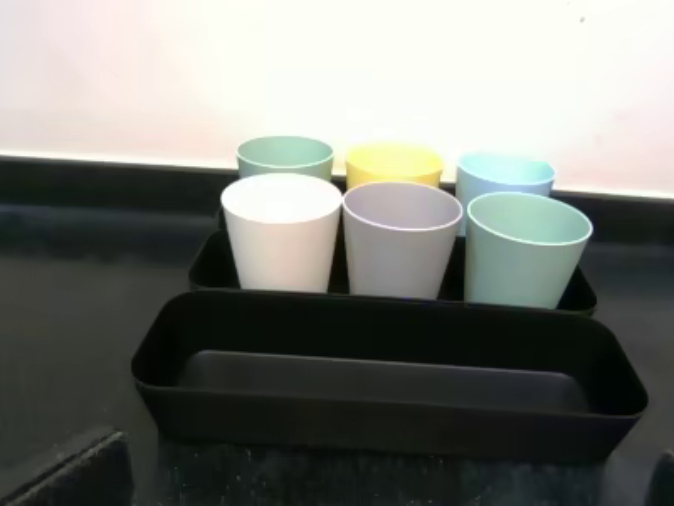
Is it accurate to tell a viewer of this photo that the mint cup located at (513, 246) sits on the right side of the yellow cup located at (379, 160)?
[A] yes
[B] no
A
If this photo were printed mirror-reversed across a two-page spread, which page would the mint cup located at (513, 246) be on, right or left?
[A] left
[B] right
A
